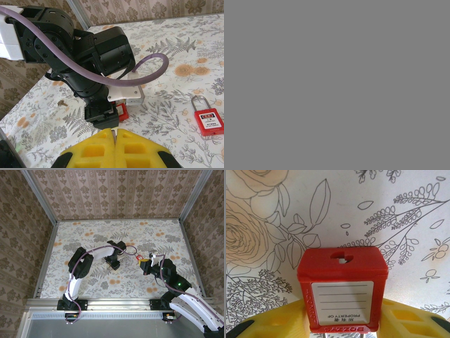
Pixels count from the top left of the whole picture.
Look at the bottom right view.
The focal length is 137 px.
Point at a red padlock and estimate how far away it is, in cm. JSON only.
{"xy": [343, 290], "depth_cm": 6.2}
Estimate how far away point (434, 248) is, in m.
0.073
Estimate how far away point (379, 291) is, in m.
0.062
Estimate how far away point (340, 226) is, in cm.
6.7
